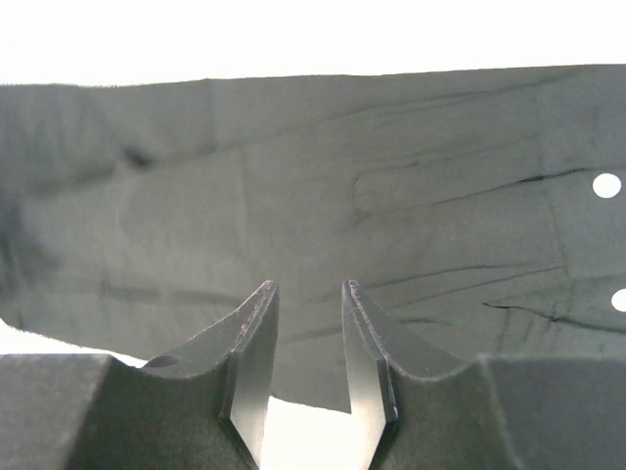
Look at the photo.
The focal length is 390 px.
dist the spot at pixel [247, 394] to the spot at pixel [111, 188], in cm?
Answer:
29.0 centimetres
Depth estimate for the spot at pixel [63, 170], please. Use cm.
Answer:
32.7 centimetres
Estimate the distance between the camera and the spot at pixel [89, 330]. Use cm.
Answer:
36.6 centimetres
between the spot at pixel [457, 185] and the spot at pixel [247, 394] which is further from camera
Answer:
the spot at pixel [457, 185]
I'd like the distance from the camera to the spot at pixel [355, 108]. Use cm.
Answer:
24.1 centimetres
